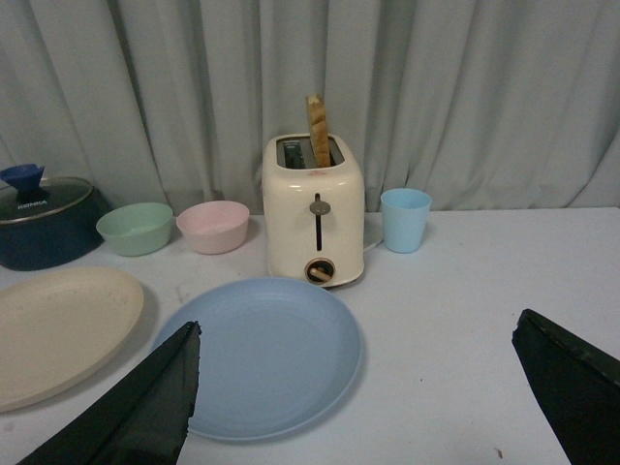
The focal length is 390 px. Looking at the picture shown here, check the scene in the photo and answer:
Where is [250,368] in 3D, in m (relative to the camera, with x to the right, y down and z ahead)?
(-0.064, 0.141, 0.412)

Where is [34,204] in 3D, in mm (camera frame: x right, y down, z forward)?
(-416, -49, 576)

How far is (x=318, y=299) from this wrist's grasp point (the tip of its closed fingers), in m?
0.389

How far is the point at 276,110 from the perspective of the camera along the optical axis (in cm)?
59.8

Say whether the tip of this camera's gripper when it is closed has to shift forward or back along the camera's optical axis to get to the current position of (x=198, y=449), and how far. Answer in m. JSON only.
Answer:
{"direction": "forward", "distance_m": 0.237}

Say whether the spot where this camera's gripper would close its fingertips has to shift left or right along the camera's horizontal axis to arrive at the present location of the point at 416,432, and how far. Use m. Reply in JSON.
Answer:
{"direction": "right", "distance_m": 0.089}

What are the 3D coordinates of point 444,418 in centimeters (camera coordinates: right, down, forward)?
(12.6, 17.1, 36.1)

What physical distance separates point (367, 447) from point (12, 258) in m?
0.569

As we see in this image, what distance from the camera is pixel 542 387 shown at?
0.089 m

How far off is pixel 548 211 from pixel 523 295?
0.289m

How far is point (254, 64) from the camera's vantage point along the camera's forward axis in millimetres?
563

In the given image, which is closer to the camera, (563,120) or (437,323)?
(437,323)

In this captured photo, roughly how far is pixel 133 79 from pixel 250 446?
54.0cm

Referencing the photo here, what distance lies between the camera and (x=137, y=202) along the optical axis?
0.699 meters

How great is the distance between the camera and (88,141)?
0.618 m

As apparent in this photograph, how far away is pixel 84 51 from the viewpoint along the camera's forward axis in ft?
1.775

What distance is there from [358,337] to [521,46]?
47.9 centimetres

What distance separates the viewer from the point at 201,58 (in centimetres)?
56.3

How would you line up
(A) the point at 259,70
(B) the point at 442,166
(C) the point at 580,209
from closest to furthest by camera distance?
(A) the point at 259,70 < (B) the point at 442,166 < (C) the point at 580,209

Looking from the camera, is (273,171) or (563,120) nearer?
(273,171)

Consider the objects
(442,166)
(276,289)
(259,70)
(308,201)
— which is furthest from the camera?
(442,166)

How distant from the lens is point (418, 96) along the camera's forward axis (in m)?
0.583

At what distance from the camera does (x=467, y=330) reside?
460 mm

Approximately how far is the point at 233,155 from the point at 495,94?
1.403 ft

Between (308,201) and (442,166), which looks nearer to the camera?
(308,201)

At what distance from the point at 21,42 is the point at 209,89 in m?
0.261

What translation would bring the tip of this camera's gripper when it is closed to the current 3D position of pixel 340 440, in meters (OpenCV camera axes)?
(0.019, 0.160, 0.244)
